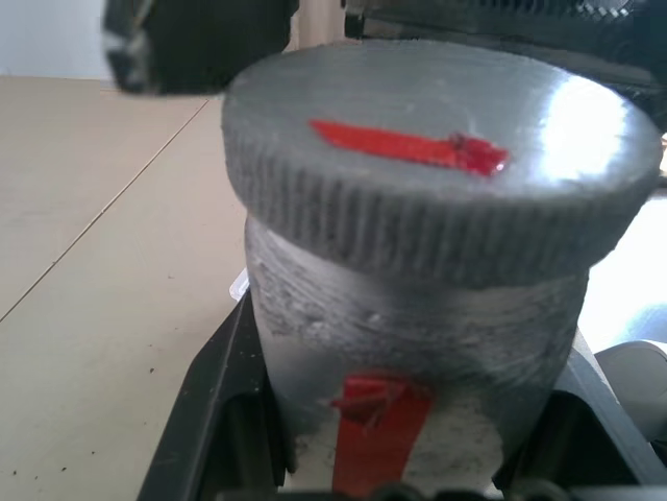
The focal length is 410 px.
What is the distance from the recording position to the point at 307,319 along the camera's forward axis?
0.057m

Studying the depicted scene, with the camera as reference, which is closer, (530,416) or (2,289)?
(530,416)

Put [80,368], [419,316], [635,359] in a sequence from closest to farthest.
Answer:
[419,316] < [80,368] < [635,359]

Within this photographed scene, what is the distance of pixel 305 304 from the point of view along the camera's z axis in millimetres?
58

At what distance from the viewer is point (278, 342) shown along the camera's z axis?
58 mm

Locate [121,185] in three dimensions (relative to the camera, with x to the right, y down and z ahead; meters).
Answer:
(-0.203, -0.064, 0.391)

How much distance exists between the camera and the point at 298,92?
0.202 feet

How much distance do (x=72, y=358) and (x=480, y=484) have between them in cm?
24.9

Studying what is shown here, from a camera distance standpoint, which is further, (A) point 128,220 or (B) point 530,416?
(A) point 128,220

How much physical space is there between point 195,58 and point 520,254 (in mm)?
66

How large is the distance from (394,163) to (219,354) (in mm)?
41

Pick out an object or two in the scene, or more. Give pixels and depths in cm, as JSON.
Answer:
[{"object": "jar", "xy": [417, 346], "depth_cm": 5.7}]

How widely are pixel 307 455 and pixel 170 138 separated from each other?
1.594 feet

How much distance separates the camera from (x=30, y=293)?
0.279 metres

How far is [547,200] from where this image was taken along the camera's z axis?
0.045m

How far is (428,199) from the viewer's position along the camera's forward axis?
46mm

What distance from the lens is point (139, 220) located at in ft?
1.139

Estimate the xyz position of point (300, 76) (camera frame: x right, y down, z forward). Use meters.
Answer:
(-0.005, -0.028, 0.066)
